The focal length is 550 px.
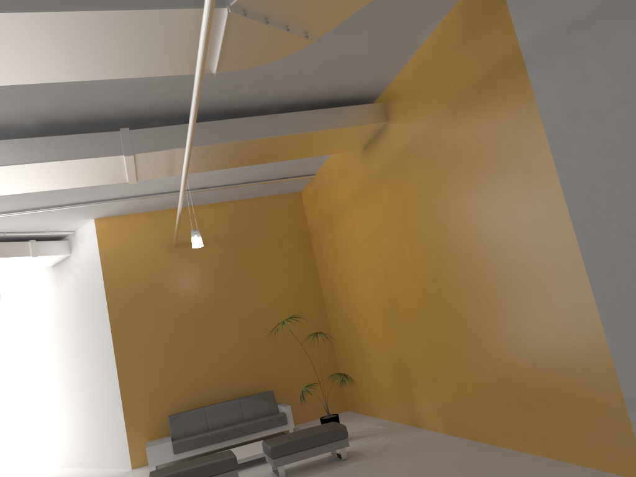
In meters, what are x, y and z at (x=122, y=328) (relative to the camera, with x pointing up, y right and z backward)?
(-1.63, -3.52, -9.93)

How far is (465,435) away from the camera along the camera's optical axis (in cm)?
664

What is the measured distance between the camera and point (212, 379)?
10158 mm

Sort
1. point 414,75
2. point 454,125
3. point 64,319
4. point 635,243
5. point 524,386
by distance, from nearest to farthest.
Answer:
point 635,243 < point 524,386 < point 454,125 < point 414,75 < point 64,319

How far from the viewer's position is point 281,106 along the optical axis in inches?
278

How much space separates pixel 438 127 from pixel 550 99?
167 centimetres

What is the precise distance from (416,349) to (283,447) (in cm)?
220

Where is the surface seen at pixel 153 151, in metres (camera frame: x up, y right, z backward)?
(1.00, -1.90, -6.34)

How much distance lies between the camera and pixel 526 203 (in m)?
4.98

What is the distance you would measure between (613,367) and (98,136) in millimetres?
5584

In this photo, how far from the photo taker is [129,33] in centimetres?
418

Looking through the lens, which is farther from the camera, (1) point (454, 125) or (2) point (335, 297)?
(2) point (335, 297)

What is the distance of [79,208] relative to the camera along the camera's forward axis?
9.40 meters

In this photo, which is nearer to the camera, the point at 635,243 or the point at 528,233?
the point at 635,243

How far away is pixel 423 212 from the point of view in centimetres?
678

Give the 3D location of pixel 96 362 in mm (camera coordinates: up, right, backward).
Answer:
(-2310, -4128, -10268)

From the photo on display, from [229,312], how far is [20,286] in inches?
224

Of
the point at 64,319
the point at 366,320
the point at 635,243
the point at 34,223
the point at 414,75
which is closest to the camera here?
the point at 635,243

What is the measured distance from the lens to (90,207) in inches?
373

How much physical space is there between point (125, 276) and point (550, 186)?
784cm

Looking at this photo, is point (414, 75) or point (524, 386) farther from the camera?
point (414, 75)

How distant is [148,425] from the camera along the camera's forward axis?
9.69 meters

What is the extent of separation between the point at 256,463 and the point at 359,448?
1.55 m
